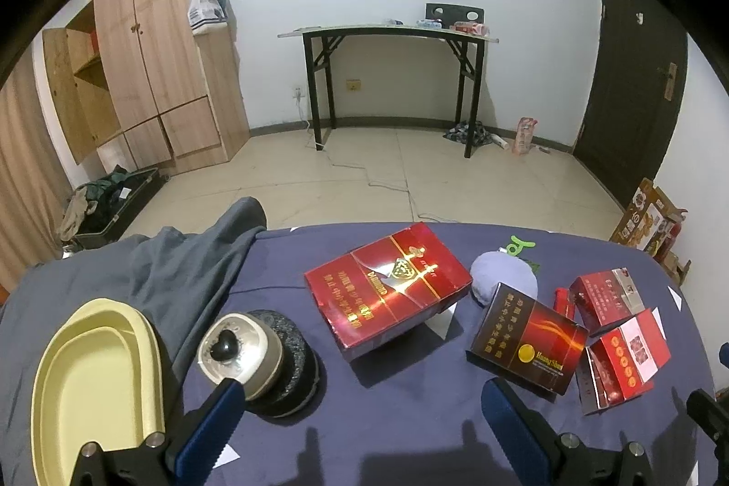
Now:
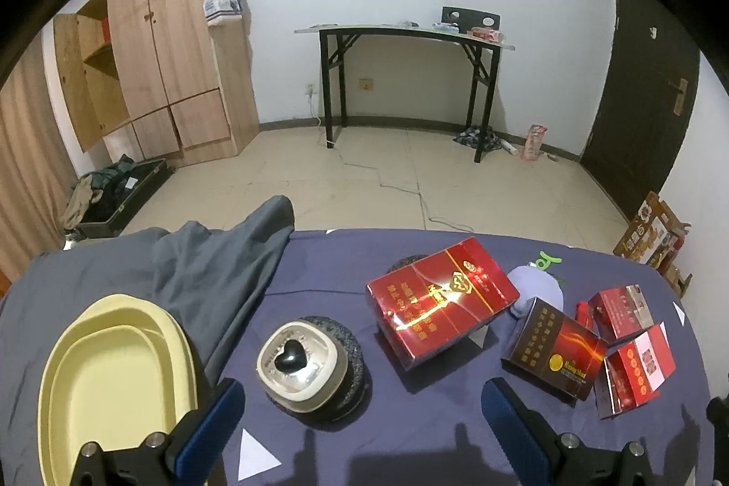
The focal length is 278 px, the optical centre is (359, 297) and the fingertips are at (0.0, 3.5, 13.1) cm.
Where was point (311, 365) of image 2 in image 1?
[242, 354]
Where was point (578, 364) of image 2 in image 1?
[552, 354]
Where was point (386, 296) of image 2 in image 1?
[323, 285]
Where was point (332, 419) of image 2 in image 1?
[284, 413]
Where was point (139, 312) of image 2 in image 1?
[116, 314]
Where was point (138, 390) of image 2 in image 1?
[116, 388]
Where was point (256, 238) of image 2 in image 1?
[223, 239]
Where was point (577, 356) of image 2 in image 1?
[551, 345]
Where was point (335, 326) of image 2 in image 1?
[275, 318]
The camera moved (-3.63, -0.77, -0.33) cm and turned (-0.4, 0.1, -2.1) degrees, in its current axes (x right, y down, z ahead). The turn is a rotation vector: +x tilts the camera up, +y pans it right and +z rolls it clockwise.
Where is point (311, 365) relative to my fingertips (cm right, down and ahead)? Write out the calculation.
Match in image 1: (242, 354)
Lens distortion: too large to triangulate
Depth by eye: about 13.1 cm
Right of the camera: about -2.4 cm
Down from the camera: about 3.3 cm
From the fingertips = (right, down, depth) - fingertips = (-2.4, 3.3, 13.1) - (0.0, 3.5, 13.1) = (-2.4, -0.2, 0.0) cm
Would the fingertips close on that exact spot? maybe
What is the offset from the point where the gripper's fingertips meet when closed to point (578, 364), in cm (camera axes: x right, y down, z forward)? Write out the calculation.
Match in image 1: (552, 354)
Lens distortion: too large to triangulate
Depth by eye: about 16.2 cm
Right of the camera: about 17.0 cm
Down from the camera: about 5.2 cm
From the fingertips = (right, down, depth) - fingertips = (17.0, 5.2, 16.2) - (0.0, 3.5, 13.1) = (17.0, 1.7, 3.1) cm
Would the fingertips close on that exact spot? no
